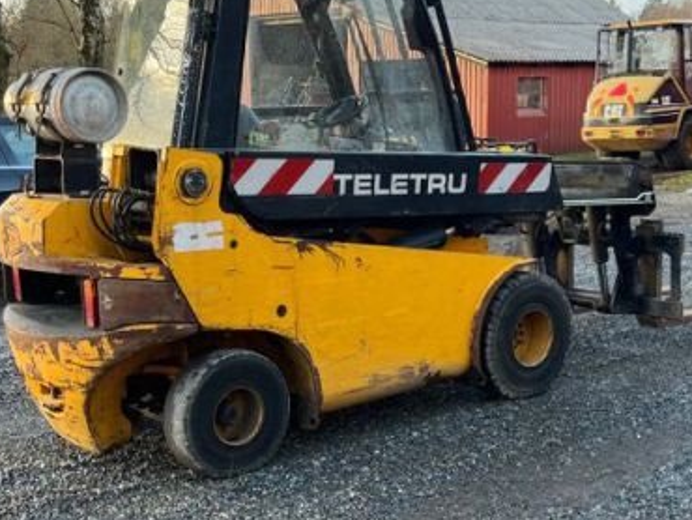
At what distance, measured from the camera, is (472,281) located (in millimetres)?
5967

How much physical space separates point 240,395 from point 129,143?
1301 mm

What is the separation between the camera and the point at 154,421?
5304mm

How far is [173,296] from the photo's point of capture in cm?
490

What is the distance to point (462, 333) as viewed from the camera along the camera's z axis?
19.6ft

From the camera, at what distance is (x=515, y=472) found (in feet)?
16.9

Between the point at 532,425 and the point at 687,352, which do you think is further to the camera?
the point at 687,352

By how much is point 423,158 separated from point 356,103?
43 cm

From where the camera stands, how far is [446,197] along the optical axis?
5.82m

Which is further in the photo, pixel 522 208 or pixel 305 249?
pixel 522 208

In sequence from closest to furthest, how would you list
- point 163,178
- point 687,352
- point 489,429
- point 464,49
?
point 163,178, point 489,429, point 687,352, point 464,49

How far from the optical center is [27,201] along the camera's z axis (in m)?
5.40

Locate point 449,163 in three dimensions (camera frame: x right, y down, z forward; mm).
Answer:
(527, -487, 5784)

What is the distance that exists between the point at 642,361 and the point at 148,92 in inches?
136

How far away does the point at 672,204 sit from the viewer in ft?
52.8

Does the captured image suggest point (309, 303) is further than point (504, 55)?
No

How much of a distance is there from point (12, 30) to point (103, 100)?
18.8m

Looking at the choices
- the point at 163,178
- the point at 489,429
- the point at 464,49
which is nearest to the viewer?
the point at 163,178

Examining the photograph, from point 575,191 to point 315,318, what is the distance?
2.76 m

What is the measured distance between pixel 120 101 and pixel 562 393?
2.93 metres

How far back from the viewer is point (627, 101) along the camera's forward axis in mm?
20261

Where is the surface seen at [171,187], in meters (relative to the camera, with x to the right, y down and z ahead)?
(-0.73, -0.30, 4.83)

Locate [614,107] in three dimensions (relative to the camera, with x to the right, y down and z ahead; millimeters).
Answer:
(4805, -2727, 20317)
